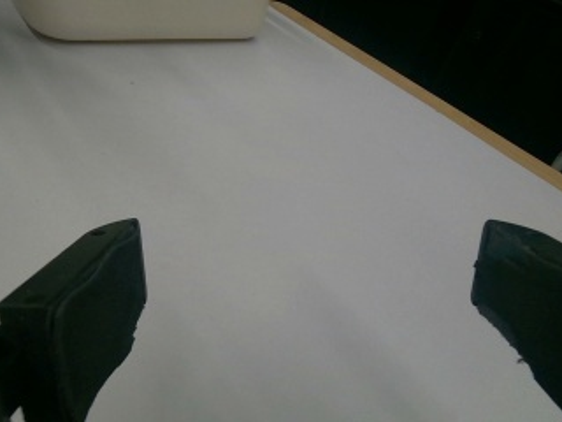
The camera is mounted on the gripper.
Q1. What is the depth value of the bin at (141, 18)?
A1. about 34.5 cm

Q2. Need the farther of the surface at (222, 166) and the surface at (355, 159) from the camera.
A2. the surface at (355, 159)

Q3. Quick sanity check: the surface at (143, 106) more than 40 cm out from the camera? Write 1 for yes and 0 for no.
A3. 0

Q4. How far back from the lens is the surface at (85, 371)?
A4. about 6.4 cm

